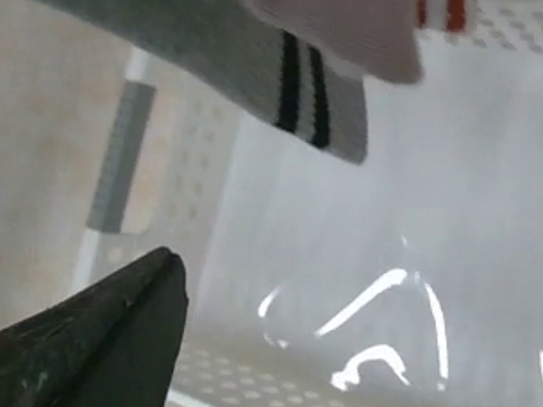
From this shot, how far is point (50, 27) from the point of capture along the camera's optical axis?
1.927 feet

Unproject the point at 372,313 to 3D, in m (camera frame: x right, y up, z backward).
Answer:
(0.054, -0.058, -0.408)

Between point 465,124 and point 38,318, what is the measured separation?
312mm

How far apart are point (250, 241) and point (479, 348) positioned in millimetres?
150

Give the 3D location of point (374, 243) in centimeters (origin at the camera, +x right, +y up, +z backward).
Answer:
(5.6, -2.1, -41.2)

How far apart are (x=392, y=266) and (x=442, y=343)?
4.8 centimetres

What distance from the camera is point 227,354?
1.470ft

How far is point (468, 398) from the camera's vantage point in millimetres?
372

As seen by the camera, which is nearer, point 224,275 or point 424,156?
point 424,156

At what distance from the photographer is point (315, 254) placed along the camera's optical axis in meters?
0.433

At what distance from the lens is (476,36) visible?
0.363 m

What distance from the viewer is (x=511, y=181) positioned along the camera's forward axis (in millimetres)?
372

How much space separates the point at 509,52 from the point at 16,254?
37.4 cm

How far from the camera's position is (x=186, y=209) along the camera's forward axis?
0.456 m

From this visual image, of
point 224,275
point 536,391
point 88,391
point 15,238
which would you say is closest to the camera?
point 88,391

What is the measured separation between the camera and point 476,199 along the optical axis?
1.253ft

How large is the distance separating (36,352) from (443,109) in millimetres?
329

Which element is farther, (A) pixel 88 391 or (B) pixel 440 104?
(B) pixel 440 104

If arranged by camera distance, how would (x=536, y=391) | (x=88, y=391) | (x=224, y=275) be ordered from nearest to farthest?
1. (x=88, y=391)
2. (x=536, y=391)
3. (x=224, y=275)

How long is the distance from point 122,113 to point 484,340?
0.218 meters

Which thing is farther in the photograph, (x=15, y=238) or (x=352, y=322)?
(x=15, y=238)

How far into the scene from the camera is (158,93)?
0.422 metres

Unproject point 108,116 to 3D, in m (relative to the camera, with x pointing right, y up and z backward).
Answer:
(-0.107, 0.059, -0.543)
